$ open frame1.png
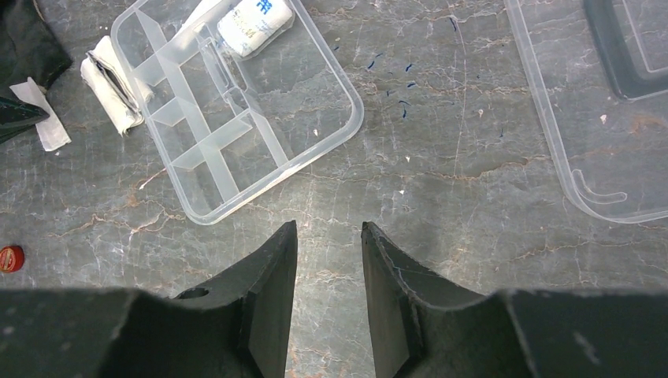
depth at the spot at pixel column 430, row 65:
243 mm.
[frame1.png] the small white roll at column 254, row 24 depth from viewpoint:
252 mm.
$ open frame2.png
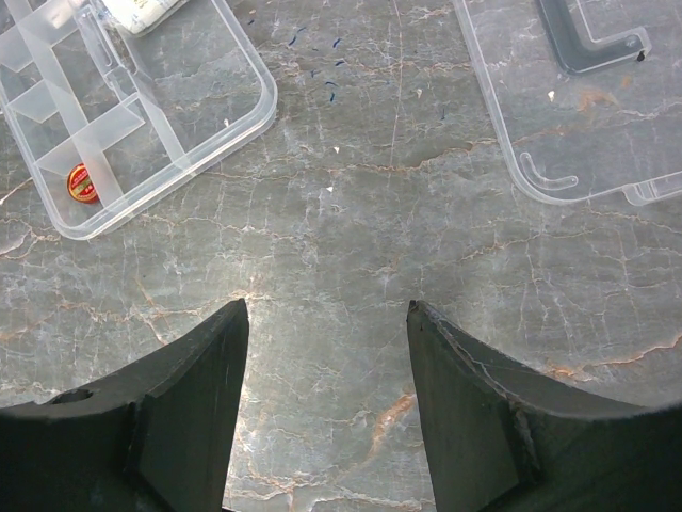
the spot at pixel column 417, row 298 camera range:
256 mm.
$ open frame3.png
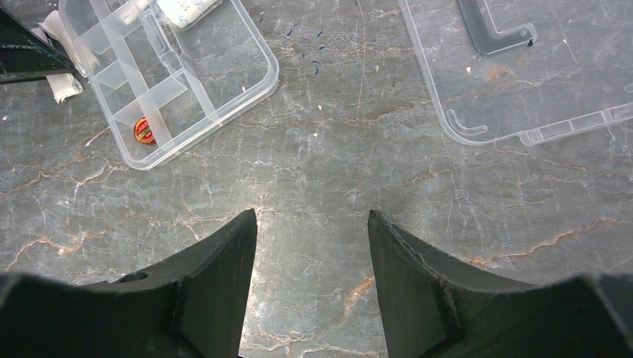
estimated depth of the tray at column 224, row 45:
299 mm.
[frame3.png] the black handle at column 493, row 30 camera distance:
256 mm.
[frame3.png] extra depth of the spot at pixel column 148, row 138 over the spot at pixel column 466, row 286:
233 mm.
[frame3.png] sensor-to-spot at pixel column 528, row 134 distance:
243 mm.
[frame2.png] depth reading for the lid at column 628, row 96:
250 mm.
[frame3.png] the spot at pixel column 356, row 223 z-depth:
259 mm.
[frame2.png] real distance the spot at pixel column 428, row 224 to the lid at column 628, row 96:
126 mm.
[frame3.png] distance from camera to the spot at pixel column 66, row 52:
330 mm.
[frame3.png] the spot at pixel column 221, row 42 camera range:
300 mm.
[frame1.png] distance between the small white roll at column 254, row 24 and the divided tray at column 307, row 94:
64 mm.
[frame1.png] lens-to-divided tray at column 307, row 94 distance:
267 mm.
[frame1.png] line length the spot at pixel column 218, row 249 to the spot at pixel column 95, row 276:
132 mm.
